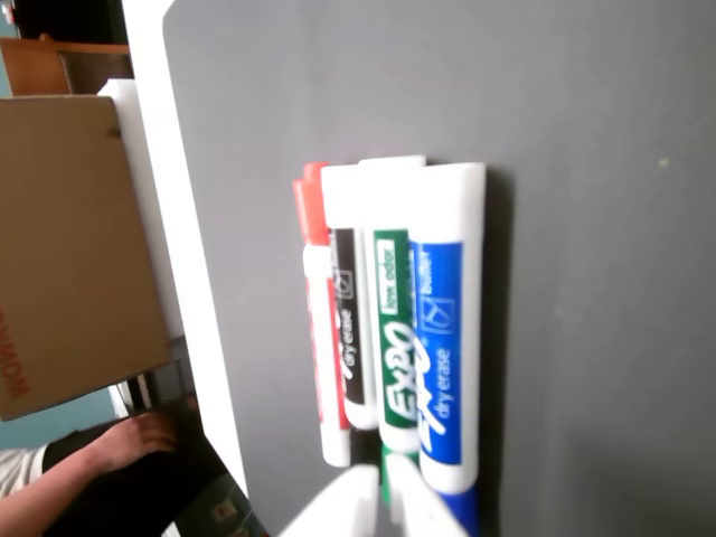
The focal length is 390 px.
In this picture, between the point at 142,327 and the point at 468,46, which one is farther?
the point at 142,327

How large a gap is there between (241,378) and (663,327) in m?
0.268

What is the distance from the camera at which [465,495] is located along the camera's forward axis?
10.7 centimetres

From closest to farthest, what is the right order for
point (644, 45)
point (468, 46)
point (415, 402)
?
point (644, 45)
point (468, 46)
point (415, 402)

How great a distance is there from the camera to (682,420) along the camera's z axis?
0.220 ft

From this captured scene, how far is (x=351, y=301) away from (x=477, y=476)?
0.194 feet

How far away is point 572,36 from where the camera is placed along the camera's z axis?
0.216 ft

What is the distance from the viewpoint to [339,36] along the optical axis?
11.2 cm

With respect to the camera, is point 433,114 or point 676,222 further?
point 433,114

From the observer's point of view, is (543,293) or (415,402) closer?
(543,293)

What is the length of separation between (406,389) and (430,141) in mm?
67

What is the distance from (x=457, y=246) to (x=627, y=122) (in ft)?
0.116

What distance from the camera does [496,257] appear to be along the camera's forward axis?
3.53 inches

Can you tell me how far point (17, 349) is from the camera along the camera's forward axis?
20.91 inches

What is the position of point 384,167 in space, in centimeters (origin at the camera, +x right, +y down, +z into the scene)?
(0.7, -2.6, 9.3)

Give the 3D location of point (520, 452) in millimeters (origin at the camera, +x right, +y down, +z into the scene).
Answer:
(41, 44, 97)

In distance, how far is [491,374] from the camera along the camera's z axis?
99 millimetres

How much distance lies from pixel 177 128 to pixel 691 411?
0.293 metres

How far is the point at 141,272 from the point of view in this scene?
24.35 inches

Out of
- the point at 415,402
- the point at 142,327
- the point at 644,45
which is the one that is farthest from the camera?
the point at 142,327

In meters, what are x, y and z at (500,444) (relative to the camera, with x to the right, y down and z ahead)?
(0.038, 0.045, 0.102)

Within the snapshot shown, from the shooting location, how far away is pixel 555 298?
0.080 m

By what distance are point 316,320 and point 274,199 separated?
64mm
